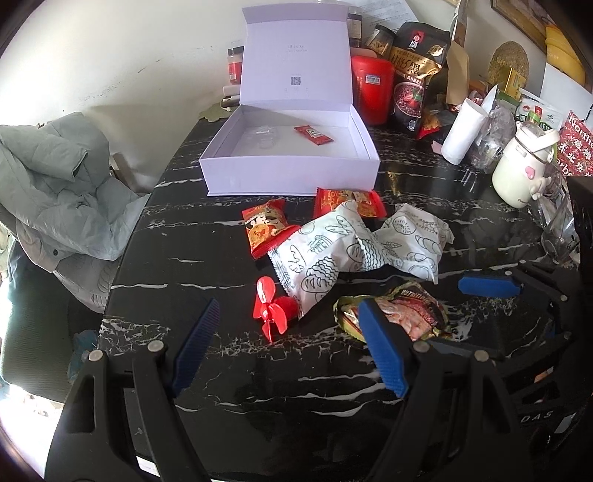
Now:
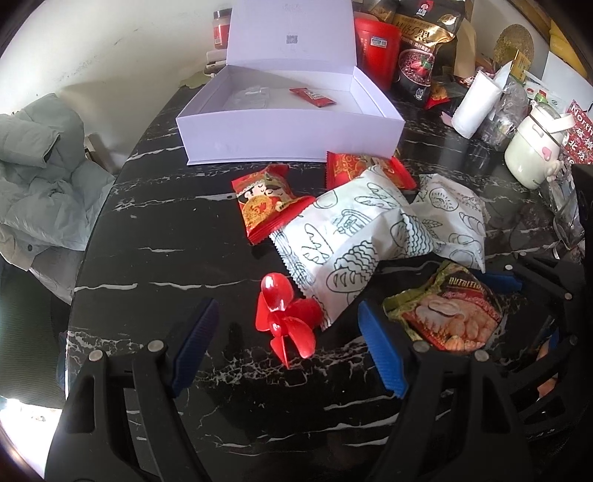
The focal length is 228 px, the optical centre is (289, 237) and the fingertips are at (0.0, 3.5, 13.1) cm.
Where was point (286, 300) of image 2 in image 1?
[271, 297]
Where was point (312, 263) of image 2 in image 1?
[293, 272]
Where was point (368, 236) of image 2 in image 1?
[328, 253]
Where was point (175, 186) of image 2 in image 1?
[197, 212]
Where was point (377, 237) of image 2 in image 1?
[335, 254]
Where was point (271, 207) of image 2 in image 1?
[268, 232]
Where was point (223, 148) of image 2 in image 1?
[236, 184]
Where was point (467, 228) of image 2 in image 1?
[421, 248]
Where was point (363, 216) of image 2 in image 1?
[327, 240]
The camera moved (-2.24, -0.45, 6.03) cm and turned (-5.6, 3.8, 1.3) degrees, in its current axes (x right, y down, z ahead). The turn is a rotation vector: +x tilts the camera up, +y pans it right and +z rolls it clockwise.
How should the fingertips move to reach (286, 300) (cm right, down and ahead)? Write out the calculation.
Match in image 1: (271, 297)
Lens distortion: small
Corrected for the turn = (271, 297) rotated by (5.6, -3.8, -1.3) degrees = (257, 275)
Parallax in x = 257 − 286 = -29 px
Pixels from centre = 257 − 289 = -32 px
Depth = (focal length × move right − pixels from centre × move ahead) / parallax = (228 × (-2.24) − (-32) × 6.03) / (-29) = (-510.72 − (-192.96)) / (-29) = -317.76 / (-29) = 11.0 cm
Right of the camera = (x − centre x) × depth / focal length = (286 − 289) × 11.0 / 228 = -0.1 cm
Down from the camera = (y − centre y) × depth / focal length = (300 − 237) × 11.0 / 228 = 3.0 cm
Offset = (right, down, depth) − fingertips = (-0.1, 3.0, 11.0) − (0.0, 3.5, 13.1) = (-0.1, -0.5, -2.1) cm
Between the fingers? yes
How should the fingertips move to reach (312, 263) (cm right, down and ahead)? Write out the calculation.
Match in image 1: (293, 272)
Lens distortion: small
Corrected for the turn = (293, 272) rotated by (5.6, -3.8, -1.3) degrees = (278, 250)
Parallax in x = 278 − 312 = -34 px
Pixels from centre = 278 − 289 = -11 px
Depth = (focal length × move right − pixels from centre × move ahead) / parallax = (228 × (-2.24) − (-11) × 6.03) / (-34) = (-510.72 − (-66.33)) / (-34) = -444.39 / (-34) = 13.1 cm
Right of the camera = (x − centre x) × depth / focal length = (312 − 289) × 13.1 / 228 = 1.3 cm
Down from the camera = (y − centre y) × depth / focal length = (263 − 237) × 13.1 / 228 = 1.5 cm
Offset = (right, down, depth) − fingertips = (1.3, 1.5, 13.1) − (0.0, 3.5, 13.1) = (1.3, -2.0, 0.0) cm
Between the fingers? no
